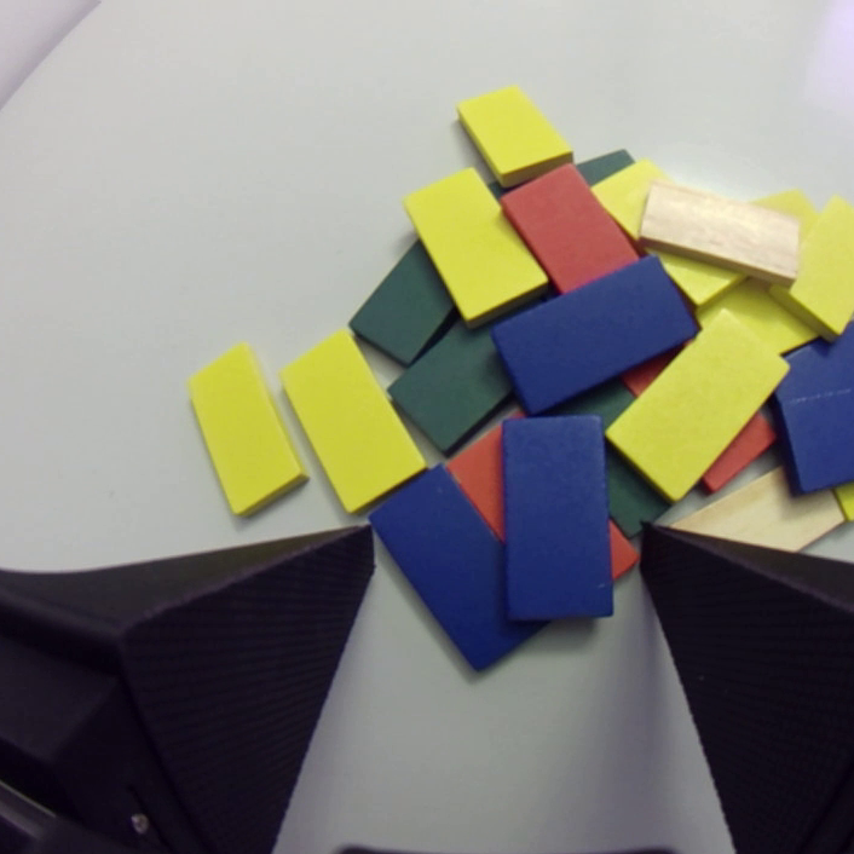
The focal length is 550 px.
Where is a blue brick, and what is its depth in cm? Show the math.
Pixel: (555, 514)
Edge pixels: (551, 418), (561, 618)
Size in the image = √((561 - 551)² + (618 - 418)²) = 200 px
Physical size ≈ 4.2 cm
Distance from the camera = focal length × physical size / size in the image = 550 × 4.2 / 200 = 11.6 cm
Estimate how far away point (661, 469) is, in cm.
11.0
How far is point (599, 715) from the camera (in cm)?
10.4
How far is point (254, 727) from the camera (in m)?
0.066
